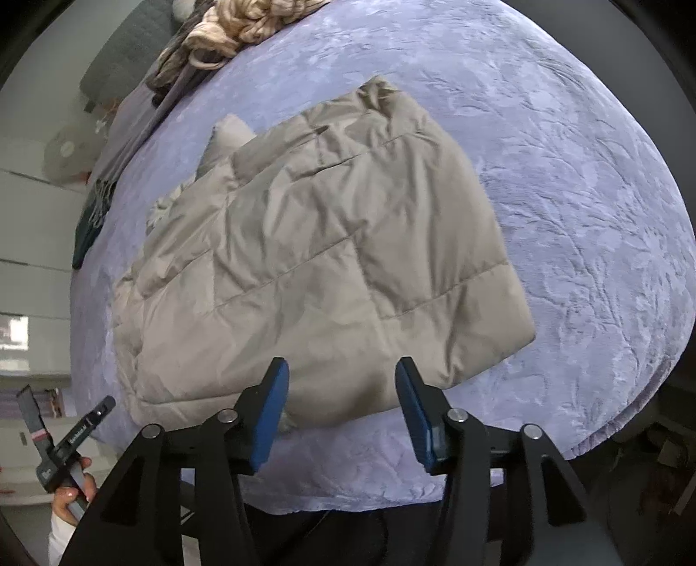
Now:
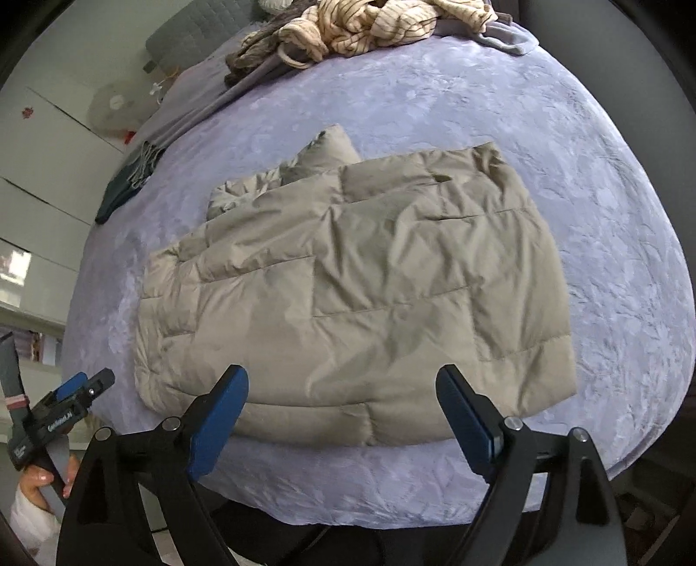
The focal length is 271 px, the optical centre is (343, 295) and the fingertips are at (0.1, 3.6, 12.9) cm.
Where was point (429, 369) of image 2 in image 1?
[316, 339]
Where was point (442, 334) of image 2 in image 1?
[325, 296]
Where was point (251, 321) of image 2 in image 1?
[174, 325]
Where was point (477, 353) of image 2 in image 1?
[376, 310]
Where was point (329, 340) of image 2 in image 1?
[229, 326]
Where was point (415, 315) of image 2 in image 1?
[298, 281]
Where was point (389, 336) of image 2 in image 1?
[279, 310]
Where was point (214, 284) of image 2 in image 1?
[151, 297]
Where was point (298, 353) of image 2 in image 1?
[208, 346]
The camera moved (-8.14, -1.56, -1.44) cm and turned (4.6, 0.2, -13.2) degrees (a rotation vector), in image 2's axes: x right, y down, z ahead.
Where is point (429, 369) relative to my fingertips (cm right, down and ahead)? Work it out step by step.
In image 1: (316, 339)
Lens distortion: small
Corrected for the turn = (316, 339) rotated by (-4.6, -0.2, 13.2) degrees = (303, 354)
Shift in x = 303 - 429 = -126 px
Pixels from centre = 303 - 343 = -40 px
Depth = (focal length × move right - pixels from centre × move ahead) / shift = (271 × (-8.14) - (-40) × (-1.44)) / (-126) = (-2205.94 - 57.6) / (-126) = -2263.54 / (-126) = 18.0 cm
Right of the camera ≈ 6.1 cm
Down from the camera ≈ 5.2 cm
Offset = (right, down, depth) - fingertips = (6.1, 5.2, 18.0) - (0.1, 3.6, 12.9) = (6.0, 1.6, 5.1) cm
Between the fingers? no
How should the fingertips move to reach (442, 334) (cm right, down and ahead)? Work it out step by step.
In image 1: (325, 296)
Lens distortion: small
Corrected for the turn = (325, 296) rotated by (-4.6, -0.2, 13.2) degrees = (322, 313)
Shift in x = 322 - 442 = -120 px
Pixels from centre = 322 - 343 = -21 px
Depth = (focal length × move right - pixels from centre × move ahead) / shift = (271 × (-8.14) - (-21) × (-1.44)) / (-120) = (-2205.94 - 30.24) / (-120) = -2236.18 / (-120) = 18.6 cm
Right of the camera ≈ 7.2 cm
Down from the camera ≈ 2.8 cm
Offset = (right, down, depth) - fingertips = (7.2, 2.8, 18.6) - (0.1, 3.6, 12.9) = (7.1, -0.8, 5.7) cm
Between the fingers? no
